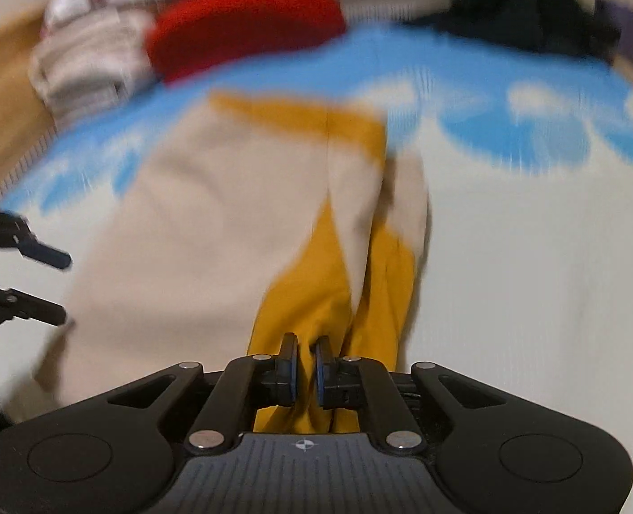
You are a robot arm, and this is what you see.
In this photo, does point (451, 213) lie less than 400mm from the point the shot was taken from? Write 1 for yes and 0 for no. 1
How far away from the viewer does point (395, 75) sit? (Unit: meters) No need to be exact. around 0.58m
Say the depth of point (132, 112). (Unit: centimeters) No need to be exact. around 80cm
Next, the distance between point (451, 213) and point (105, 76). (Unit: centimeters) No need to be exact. around 105cm
